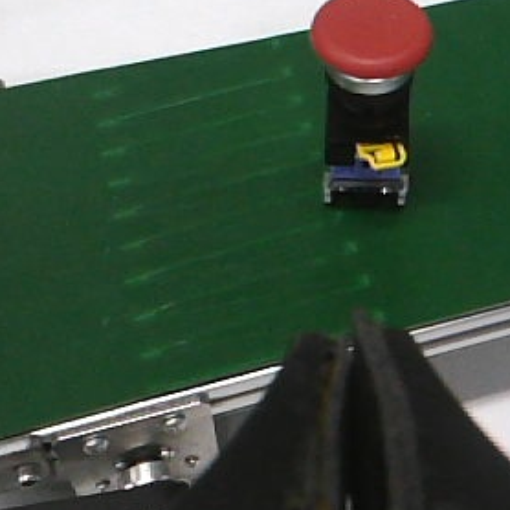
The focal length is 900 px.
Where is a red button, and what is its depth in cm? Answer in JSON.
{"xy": [371, 33], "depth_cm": 26.6}
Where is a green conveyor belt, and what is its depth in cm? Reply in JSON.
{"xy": [24, 257], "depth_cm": 31.4}
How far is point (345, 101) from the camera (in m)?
0.284
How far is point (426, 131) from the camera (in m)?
0.350
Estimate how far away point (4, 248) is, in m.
0.316
